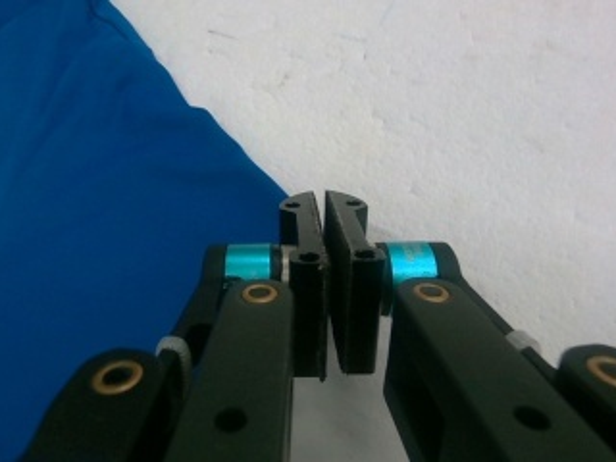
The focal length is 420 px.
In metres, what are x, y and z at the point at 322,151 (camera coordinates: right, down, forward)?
(0.004, -0.026, 0.136)

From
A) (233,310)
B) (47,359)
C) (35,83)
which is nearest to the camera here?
(233,310)

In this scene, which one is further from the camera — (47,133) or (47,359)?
(47,133)

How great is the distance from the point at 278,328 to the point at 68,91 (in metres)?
0.145

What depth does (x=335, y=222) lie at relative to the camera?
9.2 centimetres

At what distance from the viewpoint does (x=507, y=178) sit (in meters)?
0.125

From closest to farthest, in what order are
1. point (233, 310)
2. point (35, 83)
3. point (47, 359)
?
point (233, 310)
point (47, 359)
point (35, 83)

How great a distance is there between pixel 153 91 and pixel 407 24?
98 millimetres

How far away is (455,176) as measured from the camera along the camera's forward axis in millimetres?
127

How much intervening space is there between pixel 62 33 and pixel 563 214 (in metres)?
0.198

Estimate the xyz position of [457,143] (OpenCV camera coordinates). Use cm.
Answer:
(4.5, -2.7, 13.2)

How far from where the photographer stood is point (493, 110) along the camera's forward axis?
0.136 metres

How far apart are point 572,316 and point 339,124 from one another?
0.279 feet

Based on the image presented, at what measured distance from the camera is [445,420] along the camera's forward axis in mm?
58

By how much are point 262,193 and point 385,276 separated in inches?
2.15

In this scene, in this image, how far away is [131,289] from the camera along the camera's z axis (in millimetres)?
118

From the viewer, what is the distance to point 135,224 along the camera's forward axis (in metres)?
0.129

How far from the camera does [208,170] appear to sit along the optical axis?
0.133 meters

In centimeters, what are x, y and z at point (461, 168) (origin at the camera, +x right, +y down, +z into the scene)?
(4.5, -1.9, 12.8)

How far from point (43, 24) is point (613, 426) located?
226mm

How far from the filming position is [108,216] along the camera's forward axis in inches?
5.16

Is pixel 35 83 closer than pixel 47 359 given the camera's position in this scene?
No

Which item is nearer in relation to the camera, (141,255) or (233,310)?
(233,310)
